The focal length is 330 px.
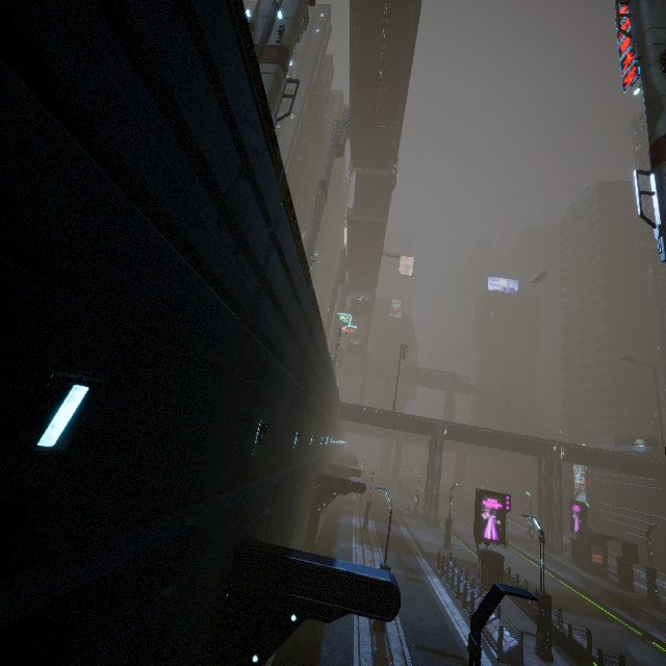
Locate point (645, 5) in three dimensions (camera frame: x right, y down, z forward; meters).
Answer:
(12.54, -13.12, 13.35)

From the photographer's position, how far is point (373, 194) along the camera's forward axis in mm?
45875

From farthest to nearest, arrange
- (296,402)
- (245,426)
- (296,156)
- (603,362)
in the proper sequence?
(603,362)
(296,156)
(296,402)
(245,426)

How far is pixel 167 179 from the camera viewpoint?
3238mm

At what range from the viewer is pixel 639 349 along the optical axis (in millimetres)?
72938

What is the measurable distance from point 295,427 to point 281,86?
540 inches

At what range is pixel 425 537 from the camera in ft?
109

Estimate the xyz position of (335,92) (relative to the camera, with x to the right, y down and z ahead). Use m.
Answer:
(0.54, -50.37, 69.62)

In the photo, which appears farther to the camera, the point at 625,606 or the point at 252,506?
the point at 625,606

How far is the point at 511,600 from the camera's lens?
68.7 ft

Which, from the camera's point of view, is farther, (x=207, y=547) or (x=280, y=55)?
(x=280, y=55)

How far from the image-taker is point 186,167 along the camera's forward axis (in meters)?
3.51

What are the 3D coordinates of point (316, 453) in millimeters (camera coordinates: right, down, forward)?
(-1156, 8617, 23875)

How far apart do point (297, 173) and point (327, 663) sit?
45903 millimetres

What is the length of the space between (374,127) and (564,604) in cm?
4664

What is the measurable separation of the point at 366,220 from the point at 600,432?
68.0 metres

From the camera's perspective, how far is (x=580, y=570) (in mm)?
31859

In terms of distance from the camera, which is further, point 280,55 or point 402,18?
point 402,18

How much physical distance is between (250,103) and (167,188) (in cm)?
239

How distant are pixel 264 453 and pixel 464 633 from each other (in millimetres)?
15008

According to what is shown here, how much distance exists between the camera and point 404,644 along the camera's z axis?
45.5 feet

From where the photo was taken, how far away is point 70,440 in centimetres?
273

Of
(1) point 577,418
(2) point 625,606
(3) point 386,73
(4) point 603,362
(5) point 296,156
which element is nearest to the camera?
(2) point 625,606
